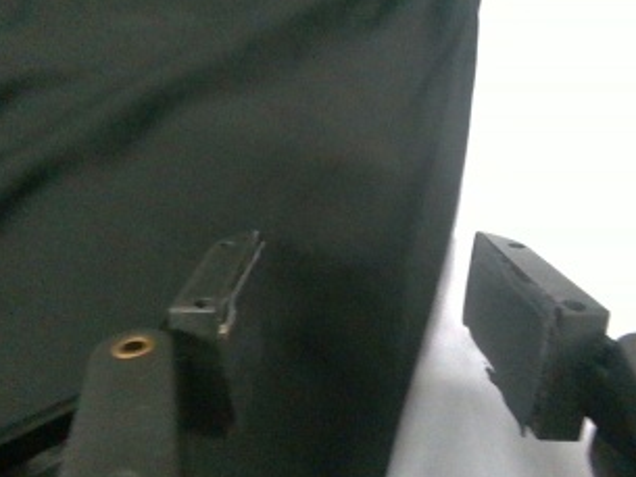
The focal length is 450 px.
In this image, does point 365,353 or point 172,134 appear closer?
point 365,353

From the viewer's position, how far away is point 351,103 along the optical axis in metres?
0.155

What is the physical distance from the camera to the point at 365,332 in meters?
0.112

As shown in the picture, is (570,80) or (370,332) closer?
(370,332)

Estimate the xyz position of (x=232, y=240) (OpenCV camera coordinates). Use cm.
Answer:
(-1.8, 0.0, 9.6)

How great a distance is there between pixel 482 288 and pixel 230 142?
0.096m

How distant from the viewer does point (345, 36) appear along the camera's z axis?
0.544ft

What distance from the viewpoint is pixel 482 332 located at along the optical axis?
91mm

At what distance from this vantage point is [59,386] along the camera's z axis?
0.369ft

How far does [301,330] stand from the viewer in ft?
0.379

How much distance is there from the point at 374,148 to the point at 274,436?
8.7 centimetres

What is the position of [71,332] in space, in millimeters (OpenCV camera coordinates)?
(-67, 26, 123)

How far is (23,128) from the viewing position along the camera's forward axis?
0.545ft

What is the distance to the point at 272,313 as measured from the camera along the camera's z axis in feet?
0.389

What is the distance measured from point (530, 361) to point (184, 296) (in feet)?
0.190

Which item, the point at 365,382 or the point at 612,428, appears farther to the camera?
the point at 365,382

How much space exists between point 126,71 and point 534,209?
0.150m

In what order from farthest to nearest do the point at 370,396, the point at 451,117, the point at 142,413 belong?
the point at 451,117 → the point at 370,396 → the point at 142,413

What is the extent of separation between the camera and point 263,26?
165 millimetres

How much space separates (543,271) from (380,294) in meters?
0.045

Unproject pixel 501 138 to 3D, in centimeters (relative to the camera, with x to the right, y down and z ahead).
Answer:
(6.0, -3.3, 14.7)

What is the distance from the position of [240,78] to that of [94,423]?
135 mm

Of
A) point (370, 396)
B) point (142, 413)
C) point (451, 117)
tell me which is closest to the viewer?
point (142, 413)
